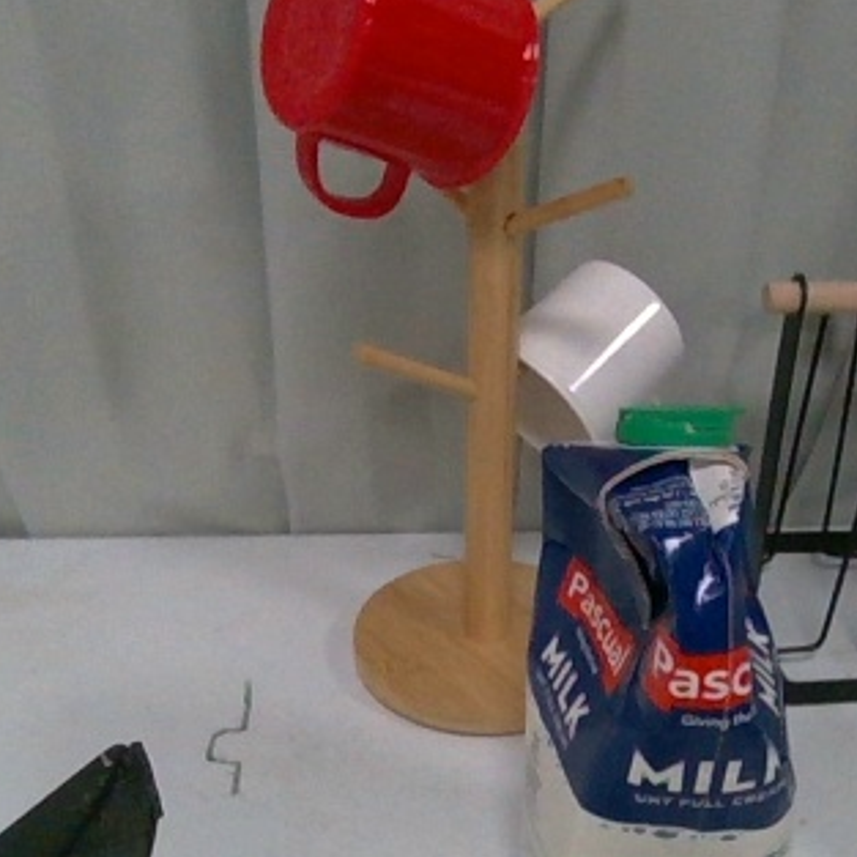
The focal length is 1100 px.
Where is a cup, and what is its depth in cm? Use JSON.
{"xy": [401, 56], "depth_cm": 33.4}
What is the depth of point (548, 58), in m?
0.449
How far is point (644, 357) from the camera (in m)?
0.467
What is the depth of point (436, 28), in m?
0.338
